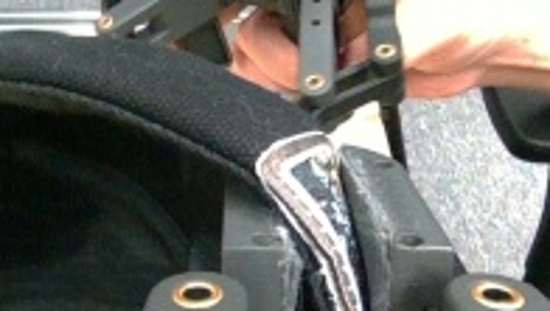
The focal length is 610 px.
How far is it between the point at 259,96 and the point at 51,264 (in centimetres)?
10.3

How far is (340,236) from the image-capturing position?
0.082m

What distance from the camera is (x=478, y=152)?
1.218 metres

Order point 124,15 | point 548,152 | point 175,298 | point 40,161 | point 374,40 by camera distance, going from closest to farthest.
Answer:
point 175,298 → point 40,161 → point 374,40 → point 124,15 → point 548,152

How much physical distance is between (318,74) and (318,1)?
31 mm

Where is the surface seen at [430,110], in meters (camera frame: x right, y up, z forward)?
(0.322, 0.093, 1.276)

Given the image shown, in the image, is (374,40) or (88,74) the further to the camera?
(374,40)

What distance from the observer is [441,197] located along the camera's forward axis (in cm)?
114.7

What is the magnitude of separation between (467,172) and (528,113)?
2.797 ft

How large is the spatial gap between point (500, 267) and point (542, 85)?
0.834 metres

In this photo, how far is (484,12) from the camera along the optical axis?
273 mm

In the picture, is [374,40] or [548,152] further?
[548,152]

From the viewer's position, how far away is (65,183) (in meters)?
0.161

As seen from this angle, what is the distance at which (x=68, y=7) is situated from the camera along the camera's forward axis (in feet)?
4.347

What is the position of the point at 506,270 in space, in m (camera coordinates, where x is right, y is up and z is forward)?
(0.403, -0.201, 1.073)

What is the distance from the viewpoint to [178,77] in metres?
0.090

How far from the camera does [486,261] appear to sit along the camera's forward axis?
107.8 centimetres
